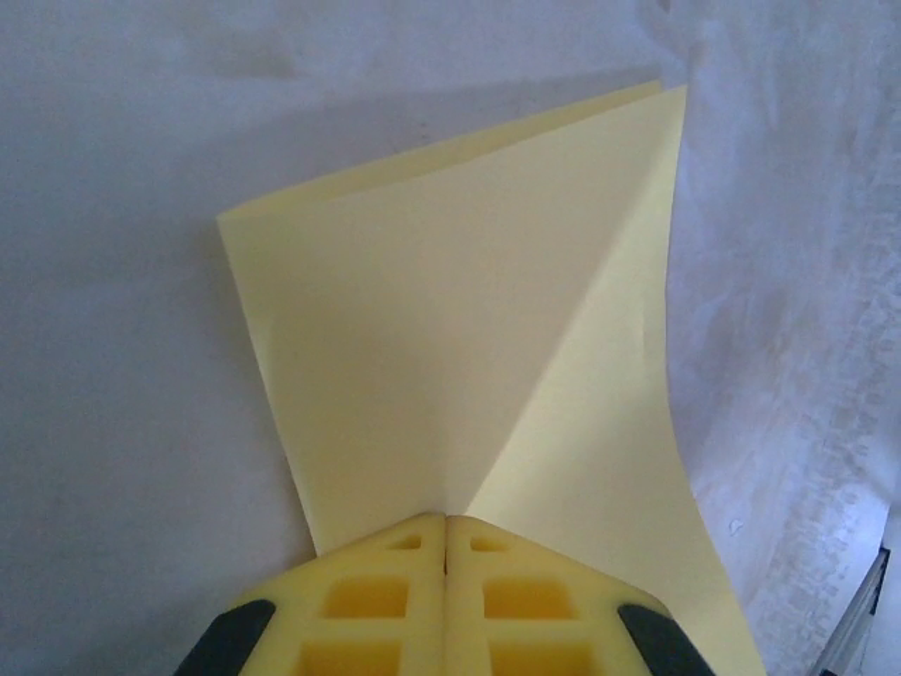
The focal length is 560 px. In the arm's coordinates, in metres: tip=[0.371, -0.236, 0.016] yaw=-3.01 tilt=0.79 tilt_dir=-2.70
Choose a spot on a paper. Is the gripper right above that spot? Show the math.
Paper: pixel (452, 299)
Where the gripper would land: (437, 539)
Gap right in the picture: about 0.001 m
Gap up in the picture: about 0.041 m
Picture right, in the arm's axes = (cos(yaw), sin(yaw)) = (cos(-3.01), sin(-3.01)) = (-0.991, -0.131)
Picture up, in the arm's axes = (-sin(yaw), cos(yaw)) = (0.131, -0.991)
Move = gap right * picture right + gap up * picture up = 0.001 * (-0.991, -0.131) + 0.041 * (0.131, -0.991) = (0.004, -0.041) m
Target = tip + move = (0.371, -0.236) + (0.004, -0.041) = (0.375, -0.277) m
Distance to move = sqrt(0.004^2 + (-0.041)^2) = 0.041 m
Lined up (within 0.02 m)? 0.041 >= 0.02, so no
